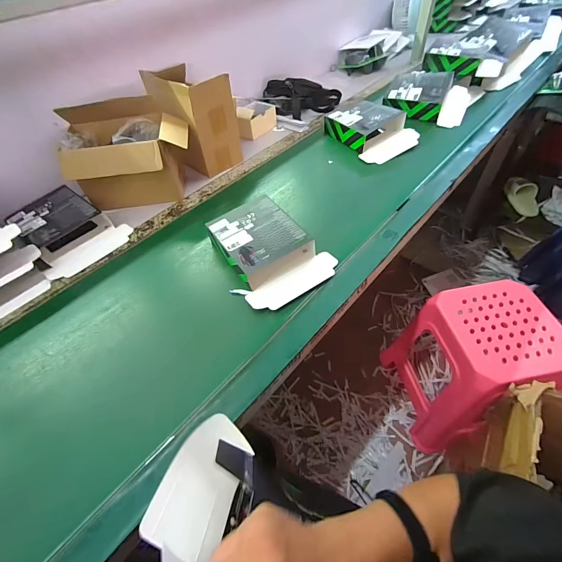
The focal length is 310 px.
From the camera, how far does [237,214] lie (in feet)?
2.276

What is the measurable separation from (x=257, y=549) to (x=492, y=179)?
1.838 m

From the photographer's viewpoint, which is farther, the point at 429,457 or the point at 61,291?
the point at 429,457

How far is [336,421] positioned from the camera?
118.1 cm

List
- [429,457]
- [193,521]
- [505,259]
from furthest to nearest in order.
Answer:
[505,259], [429,457], [193,521]

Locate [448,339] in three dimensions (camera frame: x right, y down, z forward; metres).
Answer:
(0.464, 0.162, 0.873)

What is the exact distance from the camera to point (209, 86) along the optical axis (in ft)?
2.439

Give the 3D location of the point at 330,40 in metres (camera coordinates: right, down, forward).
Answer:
(0.248, -1.204, 1.575)

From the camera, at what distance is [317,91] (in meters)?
1.153

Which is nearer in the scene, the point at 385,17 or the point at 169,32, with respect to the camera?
the point at 169,32

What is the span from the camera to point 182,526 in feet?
1.060

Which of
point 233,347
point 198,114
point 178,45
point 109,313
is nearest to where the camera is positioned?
point 109,313

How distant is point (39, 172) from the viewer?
3.884ft

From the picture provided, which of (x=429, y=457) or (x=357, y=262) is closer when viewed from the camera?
(x=357, y=262)

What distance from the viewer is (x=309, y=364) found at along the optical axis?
130.8cm

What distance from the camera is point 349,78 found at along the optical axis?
1.354m

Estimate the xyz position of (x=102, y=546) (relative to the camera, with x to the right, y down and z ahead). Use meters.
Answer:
(-0.219, 0.326, 0.386)

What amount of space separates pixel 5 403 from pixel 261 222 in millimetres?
559

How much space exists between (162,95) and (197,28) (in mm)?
824

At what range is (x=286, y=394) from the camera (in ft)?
4.078

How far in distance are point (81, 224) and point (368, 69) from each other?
1.299 meters

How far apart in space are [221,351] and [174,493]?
1.187 feet

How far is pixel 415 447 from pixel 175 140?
1.212m
